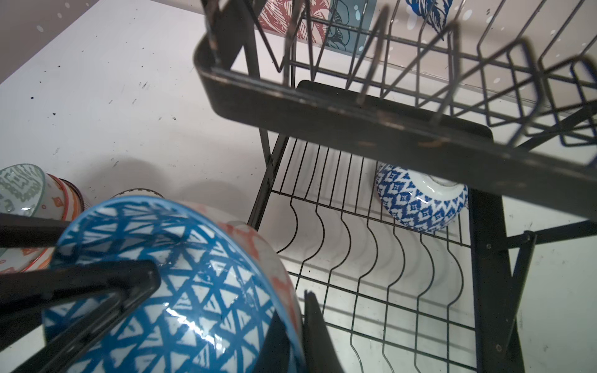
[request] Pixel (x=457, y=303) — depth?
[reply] The depth is 9.8 inches.
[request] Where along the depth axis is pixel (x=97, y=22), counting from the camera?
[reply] It's roughly 17.6 inches from the lens.
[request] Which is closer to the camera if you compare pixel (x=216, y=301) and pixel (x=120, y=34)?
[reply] Going with pixel (x=216, y=301).
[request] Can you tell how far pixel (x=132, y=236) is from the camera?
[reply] Looks like 4.1 inches.
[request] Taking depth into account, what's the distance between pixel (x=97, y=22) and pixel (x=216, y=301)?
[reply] They're about 24.8 inches apart.
